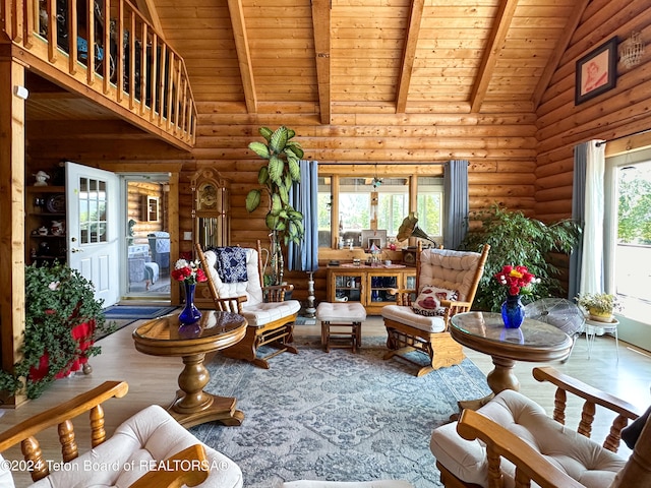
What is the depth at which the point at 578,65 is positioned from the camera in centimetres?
409

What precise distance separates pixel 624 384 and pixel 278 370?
9.51 feet

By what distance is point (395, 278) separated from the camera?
4590 mm

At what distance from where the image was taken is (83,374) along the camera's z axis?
9.25 ft

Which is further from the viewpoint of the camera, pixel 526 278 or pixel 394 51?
pixel 394 51

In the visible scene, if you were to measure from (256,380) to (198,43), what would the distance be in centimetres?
434

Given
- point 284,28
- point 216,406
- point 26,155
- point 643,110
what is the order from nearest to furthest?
point 216,406 → point 643,110 → point 284,28 → point 26,155

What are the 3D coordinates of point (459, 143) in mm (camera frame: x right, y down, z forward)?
(2087, -1563, 5027)

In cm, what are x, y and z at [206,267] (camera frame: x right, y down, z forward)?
(-114, 23, 310)

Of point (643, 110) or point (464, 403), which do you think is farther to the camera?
point (643, 110)

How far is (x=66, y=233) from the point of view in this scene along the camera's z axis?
429cm

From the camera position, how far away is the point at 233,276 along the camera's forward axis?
11.6 feet

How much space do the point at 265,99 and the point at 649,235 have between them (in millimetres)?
5092

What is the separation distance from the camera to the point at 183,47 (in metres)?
4.39

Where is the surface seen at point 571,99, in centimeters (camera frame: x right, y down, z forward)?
(326, -192, 428)

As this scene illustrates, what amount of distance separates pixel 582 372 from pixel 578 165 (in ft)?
8.11

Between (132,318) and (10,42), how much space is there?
10.9 feet

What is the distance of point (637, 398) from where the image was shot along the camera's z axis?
8.07 feet

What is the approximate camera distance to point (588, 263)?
12.3ft

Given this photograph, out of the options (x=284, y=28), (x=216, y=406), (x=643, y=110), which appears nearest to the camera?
(x=216, y=406)

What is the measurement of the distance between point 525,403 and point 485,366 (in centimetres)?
164

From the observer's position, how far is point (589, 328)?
338 centimetres

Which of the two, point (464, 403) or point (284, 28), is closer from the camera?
point (464, 403)
